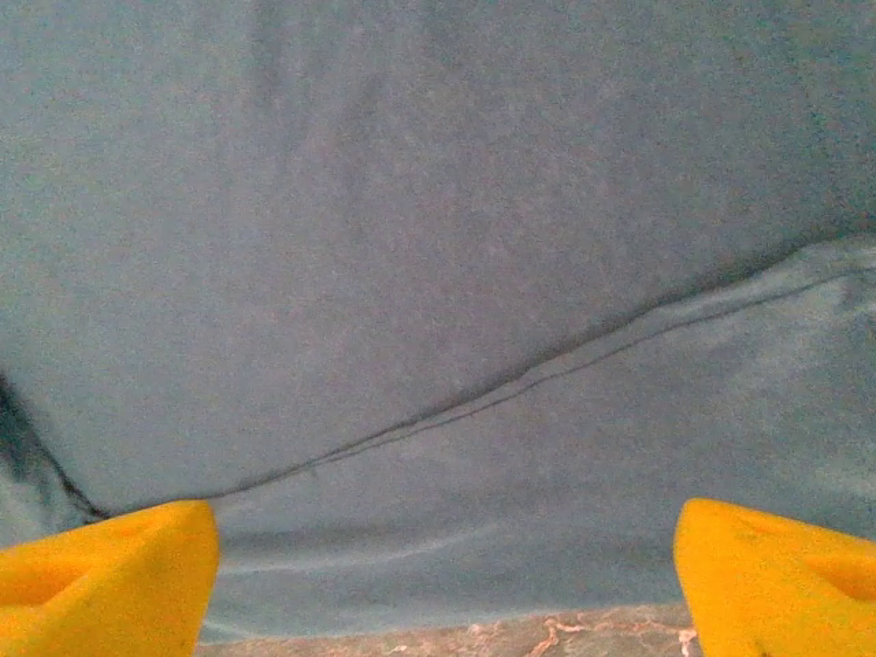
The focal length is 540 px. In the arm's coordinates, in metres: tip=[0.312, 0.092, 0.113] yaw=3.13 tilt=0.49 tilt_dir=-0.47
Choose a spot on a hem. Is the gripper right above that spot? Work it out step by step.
Hem: at (550, 368)
Spot straight below the gripper: (569, 366)
Offset right in the picture ≈ -0.006 m
Offset up in the picture ≈ -0.001 m
Picture right, in the arm's axes = (cos(yaw), sin(yaw)) = (cos(3.13), sin(3.13)) = (-1.000, 0.012)
Picture up, in the arm's axes = (-sin(yaw), cos(yaw)) = (-0.012, -1.000)
Move = offset right · picture right + offset up · picture up = -0.006 · (-1.000, 0.012) + (-0.001) · (-0.012, -1.000) = (0.006, 0.001) m
Goal = tip + move = (0.312, 0.092) + (0.006, 0.001) = (0.318, 0.093) m
Distance to move = √(0.006² + 0.001²) = 0.006 m
Lined up (within 0.02 m)? 0.006 < 0.02, so yes
